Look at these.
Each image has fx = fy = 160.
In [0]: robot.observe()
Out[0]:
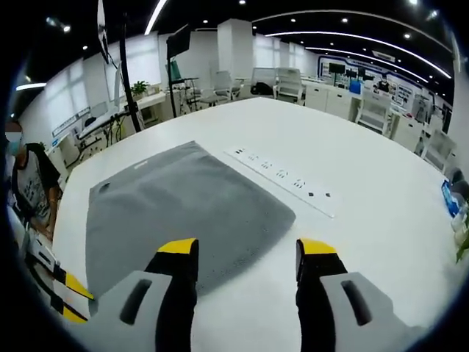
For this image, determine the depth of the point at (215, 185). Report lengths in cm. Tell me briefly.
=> Close to 28.8 centimeters.
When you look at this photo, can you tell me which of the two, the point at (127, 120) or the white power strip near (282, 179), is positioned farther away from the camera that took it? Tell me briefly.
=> The point at (127, 120) is the more distant one.
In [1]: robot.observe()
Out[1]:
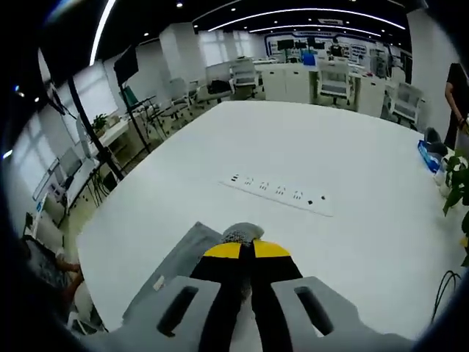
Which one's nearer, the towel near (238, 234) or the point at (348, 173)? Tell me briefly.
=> The towel near (238, 234), by the look of it.
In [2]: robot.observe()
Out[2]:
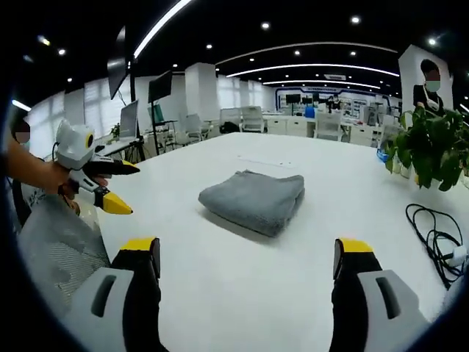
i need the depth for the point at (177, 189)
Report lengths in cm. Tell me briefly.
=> Roughly 45.5 centimeters.
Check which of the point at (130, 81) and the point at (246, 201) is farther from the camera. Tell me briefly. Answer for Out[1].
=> The point at (130, 81) is the farther one.
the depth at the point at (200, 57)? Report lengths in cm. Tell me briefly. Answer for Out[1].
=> Looks like 340.2 centimeters.
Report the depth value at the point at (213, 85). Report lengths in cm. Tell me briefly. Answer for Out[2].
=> Roughly 434.5 centimeters.
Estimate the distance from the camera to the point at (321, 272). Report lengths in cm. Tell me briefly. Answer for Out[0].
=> Around 6.1 centimeters.
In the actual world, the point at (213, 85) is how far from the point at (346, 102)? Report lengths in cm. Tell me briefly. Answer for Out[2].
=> About 519.0 centimeters apart.
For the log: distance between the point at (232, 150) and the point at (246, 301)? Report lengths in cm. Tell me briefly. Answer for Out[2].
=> Approximately 71.6 centimeters.
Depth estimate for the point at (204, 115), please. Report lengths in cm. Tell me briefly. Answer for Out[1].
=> Estimated at 84.9 centimeters.
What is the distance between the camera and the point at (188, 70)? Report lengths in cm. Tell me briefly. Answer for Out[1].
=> Estimated at 330.4 centimeters.
